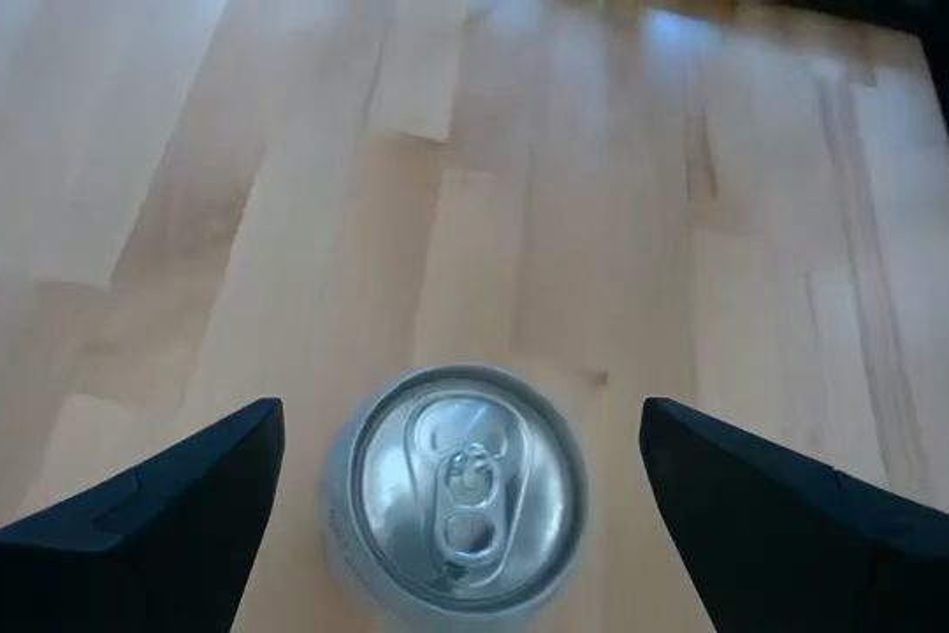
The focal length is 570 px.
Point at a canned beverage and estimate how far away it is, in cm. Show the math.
Pixel: (456, 475)
Endpoints: (322, 497), (586, 497)
Size in the image = 586 − 322 = 264 px
Actual size ≈ 11.2 cm
Depth = focal length × actual size / size in the image = 570 × 11.2 / 264 = 24.2 cm
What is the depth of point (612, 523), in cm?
24.7
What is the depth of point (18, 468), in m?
0.224
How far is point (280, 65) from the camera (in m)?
0.320
